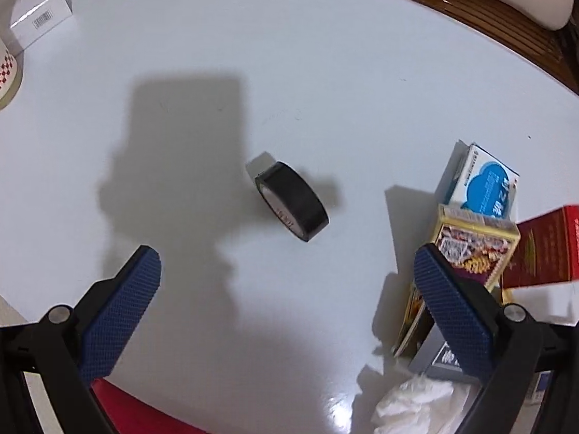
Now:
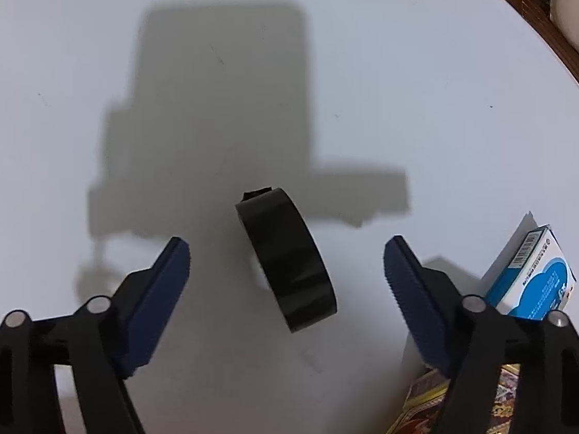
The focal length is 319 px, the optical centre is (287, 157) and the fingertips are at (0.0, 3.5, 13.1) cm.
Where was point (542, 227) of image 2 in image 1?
[470, 145]
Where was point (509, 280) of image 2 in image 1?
[454, 186]
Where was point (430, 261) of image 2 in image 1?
[388, 191]
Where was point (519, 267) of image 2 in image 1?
[458, 176]
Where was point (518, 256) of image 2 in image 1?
[458, 170]
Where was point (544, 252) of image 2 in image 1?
[475, 160]
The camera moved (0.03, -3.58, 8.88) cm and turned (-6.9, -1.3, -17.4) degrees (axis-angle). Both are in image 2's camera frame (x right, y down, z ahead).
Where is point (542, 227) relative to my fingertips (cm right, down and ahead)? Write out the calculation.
In image 1: (470, 145)
Lens distortion: too large to triangulate
Depth by eye ≈ 15.4 cm
Right of the camera ≈ 16.6 cm
Down from the camera ≈ 4.6 cm
Offset = (right, down, depth) − fingertips = (16.6, 4.6, 15.4) − (0.0, 3.5, 13.1) = (16.6, 1.1, 2.3) cm
If I closed now, would that point be between the fingertips? no
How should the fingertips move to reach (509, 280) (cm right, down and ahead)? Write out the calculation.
In image 1: (454, 186)
Lens distortion: too large to triangulate
Depth by eye ≈ 14.3 cm
Right of the camera ≈ 13.0 cm
Down from the camera ≈ 7.2 cm
Offset = (right, down, depth) − fingertips = (13.0, 7.2, 14.3) − (0.0, 3.5, 13.1) = (13.0, 3.7, 1.2) cm
If I closed now, would that point be between the fingertips? no
